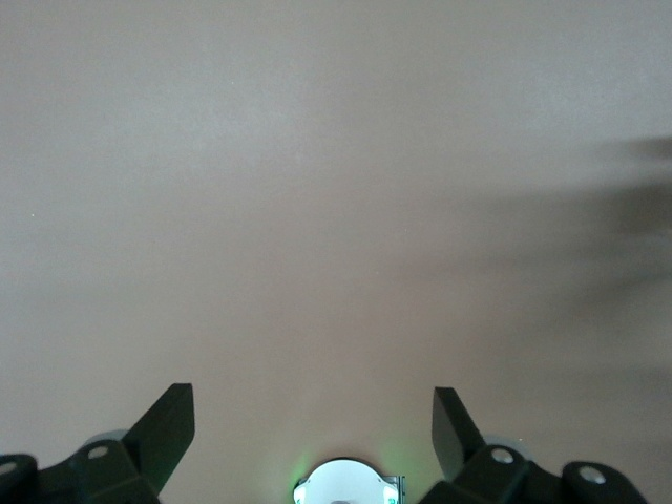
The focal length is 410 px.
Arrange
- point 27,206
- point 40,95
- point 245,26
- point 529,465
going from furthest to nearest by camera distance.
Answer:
point 27,206
point 40,95
point 245,26
point 529,465

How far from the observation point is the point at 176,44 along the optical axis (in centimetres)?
56.2

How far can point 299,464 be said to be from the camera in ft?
2.37

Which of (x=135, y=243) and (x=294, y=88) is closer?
(x=294, y=88)

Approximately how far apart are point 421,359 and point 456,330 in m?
0.07

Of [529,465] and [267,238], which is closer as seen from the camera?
[529,465]

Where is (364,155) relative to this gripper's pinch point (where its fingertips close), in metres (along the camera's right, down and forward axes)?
(0.047, -0.207, 0.422)

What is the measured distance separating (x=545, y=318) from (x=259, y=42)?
58.8 cm

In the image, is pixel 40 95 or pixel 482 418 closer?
pixel 40 95

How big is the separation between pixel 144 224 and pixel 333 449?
49.4cm

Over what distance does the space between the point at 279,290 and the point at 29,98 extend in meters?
0.46

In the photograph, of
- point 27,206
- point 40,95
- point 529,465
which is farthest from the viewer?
point 27,206

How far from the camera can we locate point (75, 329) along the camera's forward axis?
67.9 cm

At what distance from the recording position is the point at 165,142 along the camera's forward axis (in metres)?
0.60

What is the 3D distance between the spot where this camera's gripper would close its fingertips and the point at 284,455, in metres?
0.63

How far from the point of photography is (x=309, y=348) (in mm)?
665

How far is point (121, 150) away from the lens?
23.69 inches

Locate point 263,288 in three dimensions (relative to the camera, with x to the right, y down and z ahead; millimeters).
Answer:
(-120, 50, 644)

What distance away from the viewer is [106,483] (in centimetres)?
9.4

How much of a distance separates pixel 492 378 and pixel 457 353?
0.07 meters

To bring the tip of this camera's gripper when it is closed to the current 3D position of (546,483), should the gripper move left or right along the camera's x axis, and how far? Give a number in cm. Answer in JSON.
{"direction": "right", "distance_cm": 6.2}

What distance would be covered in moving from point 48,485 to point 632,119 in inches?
27.74

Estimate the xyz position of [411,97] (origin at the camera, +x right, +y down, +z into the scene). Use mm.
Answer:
(100, -222, 564)

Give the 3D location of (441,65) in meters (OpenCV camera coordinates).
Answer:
(0.139, -0.261, 0.552)

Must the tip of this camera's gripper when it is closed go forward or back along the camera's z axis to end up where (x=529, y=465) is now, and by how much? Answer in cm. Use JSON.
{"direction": "back", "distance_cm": 6.2}

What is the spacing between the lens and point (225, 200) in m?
0.61

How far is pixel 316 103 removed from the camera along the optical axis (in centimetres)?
57.2
